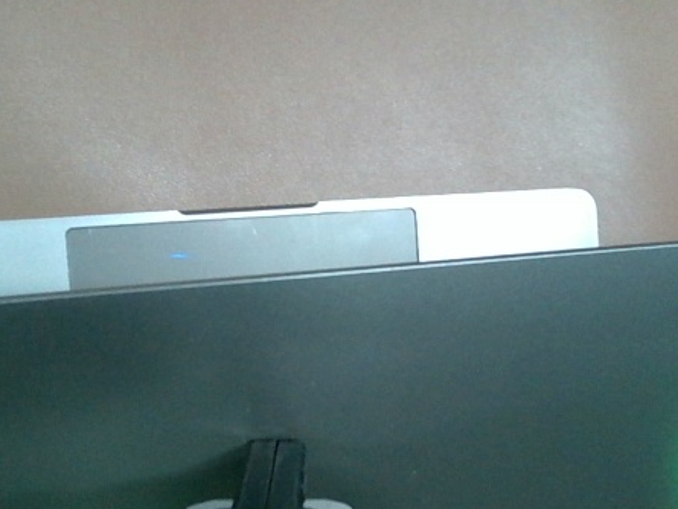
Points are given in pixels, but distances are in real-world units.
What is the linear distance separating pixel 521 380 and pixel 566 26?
17.0 cm

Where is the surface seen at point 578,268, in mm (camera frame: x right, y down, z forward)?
(66, 4, 166)

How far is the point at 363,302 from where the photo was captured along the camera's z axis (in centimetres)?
15.8

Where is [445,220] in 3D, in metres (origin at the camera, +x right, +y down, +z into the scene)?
(0.044, -0.014, 0.246)

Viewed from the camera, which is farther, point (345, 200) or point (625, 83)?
point (625, 83)

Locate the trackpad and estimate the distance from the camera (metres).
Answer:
[241,250], 0.224 metres

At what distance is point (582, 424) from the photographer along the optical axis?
181mm

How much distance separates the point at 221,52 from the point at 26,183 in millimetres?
88

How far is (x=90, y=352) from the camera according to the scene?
0.148 metres

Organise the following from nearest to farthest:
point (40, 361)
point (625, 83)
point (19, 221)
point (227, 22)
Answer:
point (40, 361) < point (19, 221) < point (227, 22) < point (625, 83)

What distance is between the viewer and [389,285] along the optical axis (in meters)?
0.158

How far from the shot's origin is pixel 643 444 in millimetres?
187

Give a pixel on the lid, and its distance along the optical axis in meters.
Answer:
(460, 400), 0.171 meters

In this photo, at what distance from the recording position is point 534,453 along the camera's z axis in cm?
18.1

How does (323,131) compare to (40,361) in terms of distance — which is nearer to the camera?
(40,361)

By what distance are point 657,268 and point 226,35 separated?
0.171 meters

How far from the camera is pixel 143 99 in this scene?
220 mm

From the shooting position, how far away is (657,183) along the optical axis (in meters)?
0.275

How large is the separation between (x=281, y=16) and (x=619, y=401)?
0.600 feet
